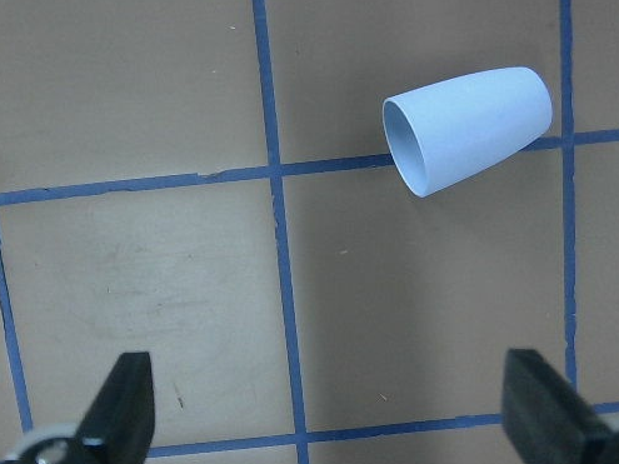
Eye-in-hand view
**Question:** From the camera, how far is the spot at x=338, y=44 (cm)? A rough figure will do.
**Answer:** 46 centimeters

**Question:** From the camera, how far is the spot at x=248, y=249 (cm)? A rough figure will do.
**Answer:** 49 centimeters

**Question:** From the camera, how far is the spot at x=507, y=247 (cm)? A rough figure will do.
**Answer:** 50 centimeters

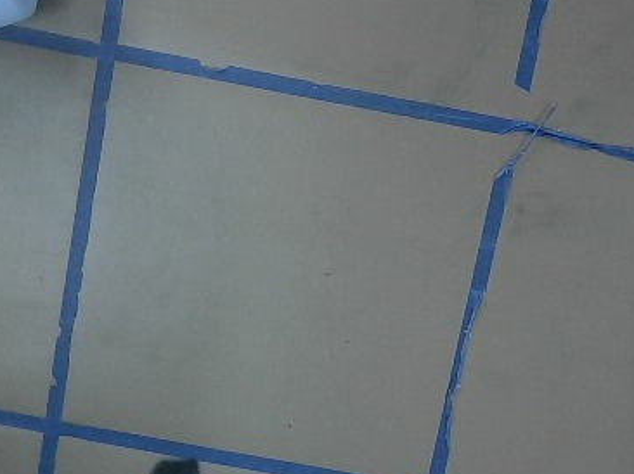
**Question:** From the camera, how far is the spot at x=407, y=381 (cm)? A rough figure will do.
**Answer:** 50 centimeters

**Question:** From the camera, how far is the spot at x=265, y=160 (cm)? A rough figure will do.
**Answer:** 48 centimeters

**Question:** From the camera, how far is the spot at x=543, y=243 (cm)? A rough figure will do.
**Answer:** 48 centimeters

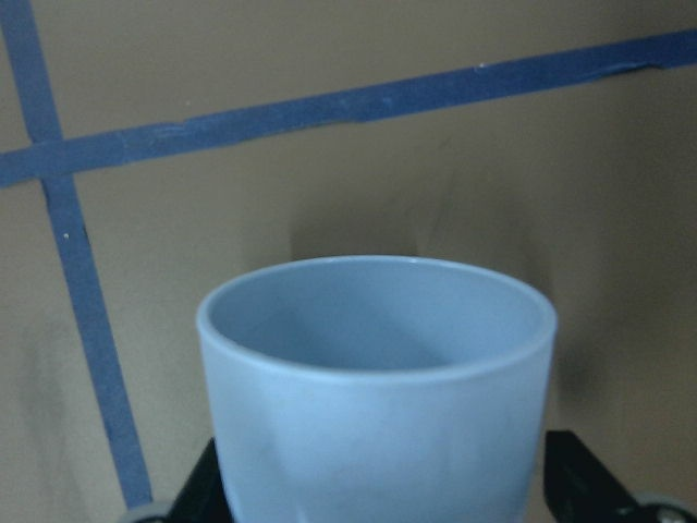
**Question:** From the camera, how far is the spot at x=345, y=391 (cm)? A rough figure will do.
**Answer:** 10 centimeters

**Question:** From the camera, how far is the spot at x=190, y=153 (cm)? A rough figure will do.
**Answer:** 15 centimeters

**Question:** From the camera, how far is the spot at x=337, y=448 (cm)? A rough figure will do.
**Answer:** 10 centimeters

